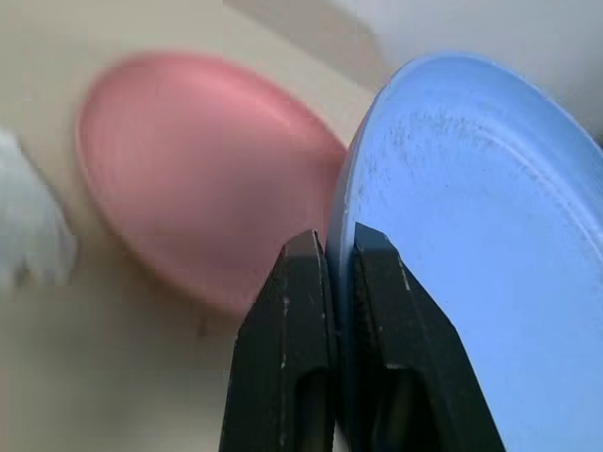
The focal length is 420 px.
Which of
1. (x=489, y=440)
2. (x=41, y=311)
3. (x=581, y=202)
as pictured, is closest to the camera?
(x=489, y=440)

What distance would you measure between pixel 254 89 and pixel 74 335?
0.751 ft

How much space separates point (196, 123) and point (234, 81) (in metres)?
0.053

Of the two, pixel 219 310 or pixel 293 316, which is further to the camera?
pixel 219 310

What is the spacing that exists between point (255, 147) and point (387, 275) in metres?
0.257

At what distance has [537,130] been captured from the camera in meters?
0.198

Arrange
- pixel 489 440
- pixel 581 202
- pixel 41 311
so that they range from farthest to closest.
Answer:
pixel 581 202 > pixel 41 311 > pixel 489 440

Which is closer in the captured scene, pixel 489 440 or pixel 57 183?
pixel 489 440

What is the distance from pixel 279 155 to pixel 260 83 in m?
0.061

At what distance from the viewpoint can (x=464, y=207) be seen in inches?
6.43

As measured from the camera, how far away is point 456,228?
15.5cm

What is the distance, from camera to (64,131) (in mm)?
221

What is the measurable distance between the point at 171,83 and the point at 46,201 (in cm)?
13.9

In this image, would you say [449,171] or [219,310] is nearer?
[449,171]

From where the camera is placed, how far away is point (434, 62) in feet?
0.502

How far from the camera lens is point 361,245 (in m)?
0.080

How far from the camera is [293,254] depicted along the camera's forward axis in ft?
0.260

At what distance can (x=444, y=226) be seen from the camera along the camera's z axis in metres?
0.151

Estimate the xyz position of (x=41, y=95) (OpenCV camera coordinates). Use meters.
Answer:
(-0.150, -0.076, 0.229)

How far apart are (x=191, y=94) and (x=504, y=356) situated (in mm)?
256

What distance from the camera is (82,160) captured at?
19.7cm

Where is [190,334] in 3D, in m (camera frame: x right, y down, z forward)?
(-0.053, 0.051, 0.194)

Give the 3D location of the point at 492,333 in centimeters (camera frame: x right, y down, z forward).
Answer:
(6.5, 3.7, 14.3)
